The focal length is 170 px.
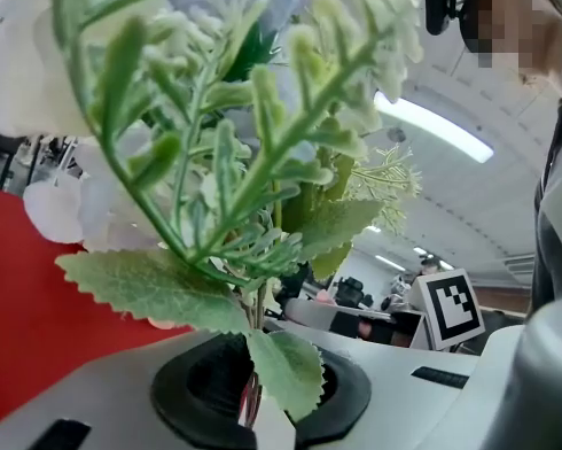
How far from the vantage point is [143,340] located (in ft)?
0.65

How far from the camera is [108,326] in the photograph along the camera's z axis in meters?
0.17

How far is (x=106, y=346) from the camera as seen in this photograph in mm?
134

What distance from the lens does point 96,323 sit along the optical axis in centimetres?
15.4
